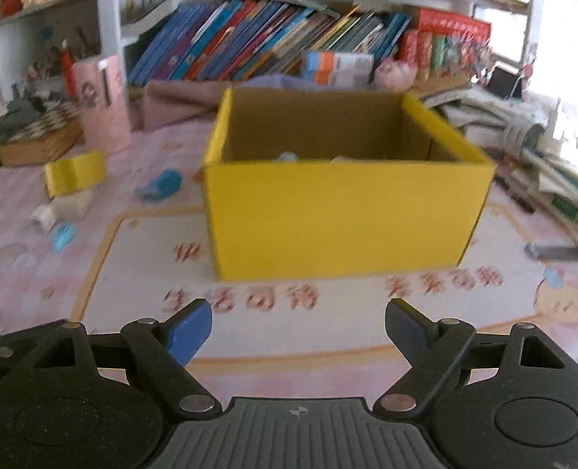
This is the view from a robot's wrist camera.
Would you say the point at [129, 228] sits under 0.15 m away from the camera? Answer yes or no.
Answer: no
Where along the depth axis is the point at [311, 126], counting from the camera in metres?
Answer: 0.42 m
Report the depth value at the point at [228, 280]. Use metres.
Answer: 0.30 m
